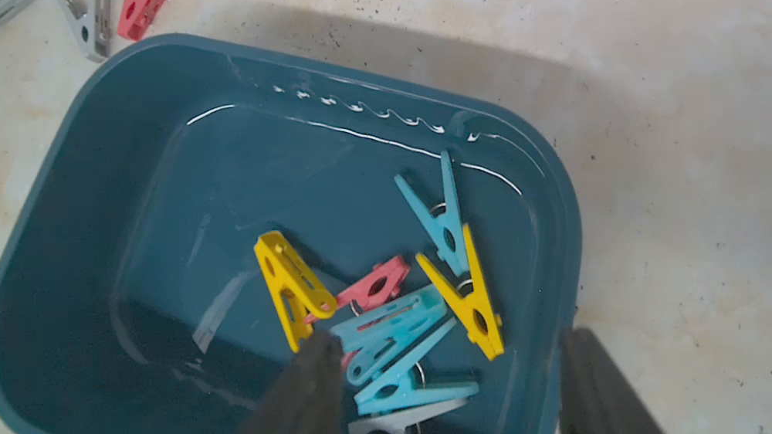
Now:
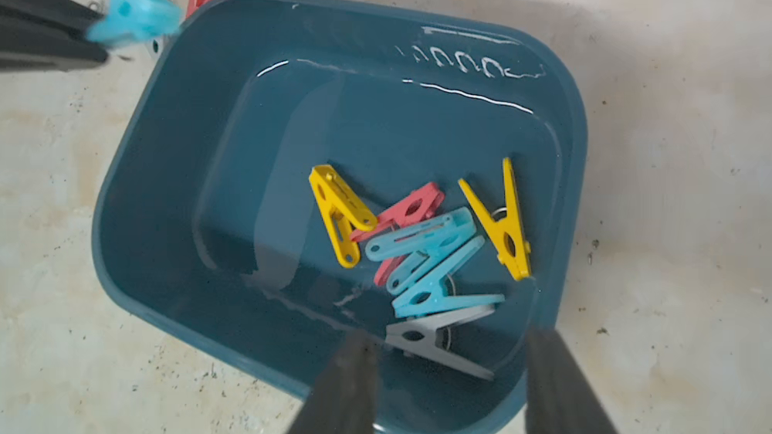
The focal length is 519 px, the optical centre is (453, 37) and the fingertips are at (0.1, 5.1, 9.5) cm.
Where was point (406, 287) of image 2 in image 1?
[370, 378]
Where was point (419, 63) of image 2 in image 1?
[383, 119]
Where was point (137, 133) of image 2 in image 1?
[46, 188]
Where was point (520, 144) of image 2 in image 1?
[497, 209]
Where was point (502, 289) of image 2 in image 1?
[476, 376]
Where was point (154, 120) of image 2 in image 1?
[66, 174]
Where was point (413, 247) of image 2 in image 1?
[378, 335]
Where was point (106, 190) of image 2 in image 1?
[8, 260]
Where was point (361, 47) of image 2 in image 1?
[316, 99]
